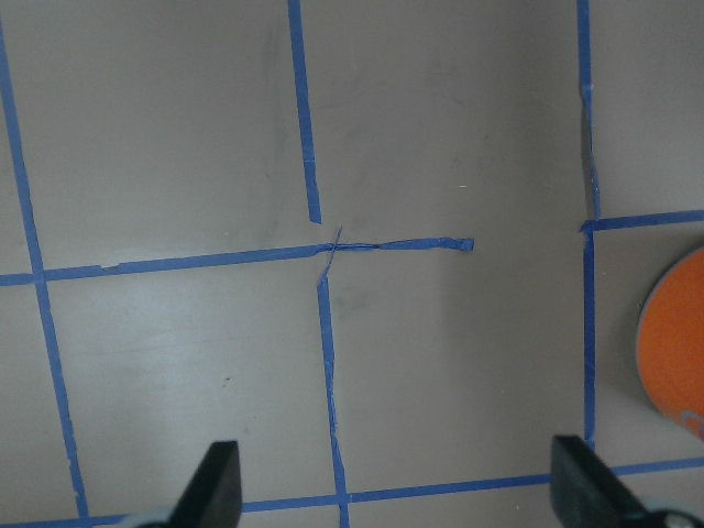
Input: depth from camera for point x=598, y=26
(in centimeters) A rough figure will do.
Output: Approximately 43 cm.
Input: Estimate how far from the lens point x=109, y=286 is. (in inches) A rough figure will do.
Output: Approximately 18 in.
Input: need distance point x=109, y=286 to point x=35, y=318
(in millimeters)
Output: Approximately 73 mm.
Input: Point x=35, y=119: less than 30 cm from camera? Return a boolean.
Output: False
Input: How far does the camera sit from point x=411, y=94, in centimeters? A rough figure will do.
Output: Approximately 43 cm.
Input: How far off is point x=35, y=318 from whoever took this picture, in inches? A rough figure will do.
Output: Approximately 18 in.
